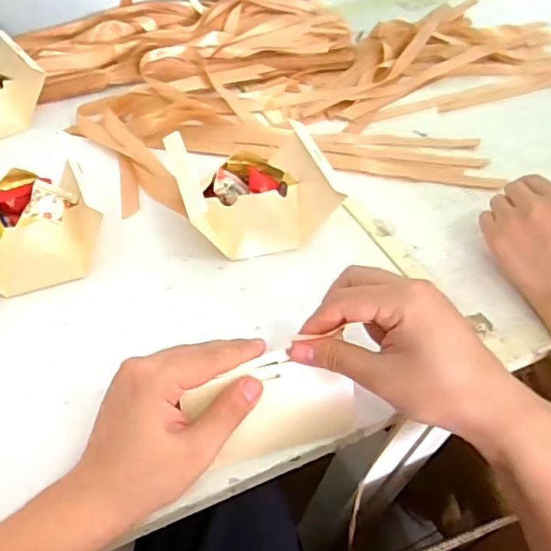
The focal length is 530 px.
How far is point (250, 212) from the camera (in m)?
0.512
